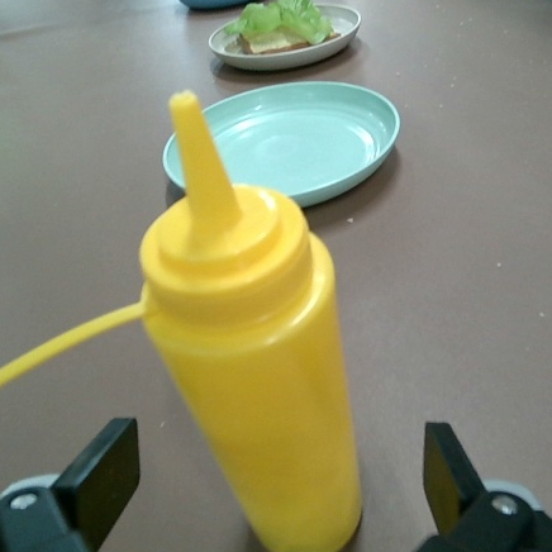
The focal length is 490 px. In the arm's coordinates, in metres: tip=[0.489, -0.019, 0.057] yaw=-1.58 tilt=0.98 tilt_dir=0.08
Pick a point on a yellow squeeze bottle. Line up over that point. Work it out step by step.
Yellow squeeze bottle: at (241, 309)
Spot straight below the gripper: (286, 432)
Offset right in the image ~ 0.006 m (measured in the arm's xy plane; from this camera angle, the point appears left of the landing spot)
Offset up in the image ~ -0.018 m (measured in the arm's xy plane; from this camera angle, the point appears above the landing spot)
Image right, in the arm's axes = (cos(yaw), sin(yaw)) = (cos(-1.58), sin(-1.58)) = (-0.009, -1.000)
Image up, in the arm's axes = (-sin(yaw), cos(yaw)) = (1.000, -0.009)
Move = offset right * image right + offset up * image up = 0.006 * (-0.009, -1.000) + (-0.018) * (1.000, -0.009) = (-0.018, -0.006) m
Goal = tip + move = (0.489, -0.019) + (-0.018, -0.006) = (0.471, -0.025) m
Distance to move = sqrt((-0.018)**2 + (-0.006)**2) = 0.019 m
Already lined up (within 0.02 m)? 0.019 < 0.02, so yes
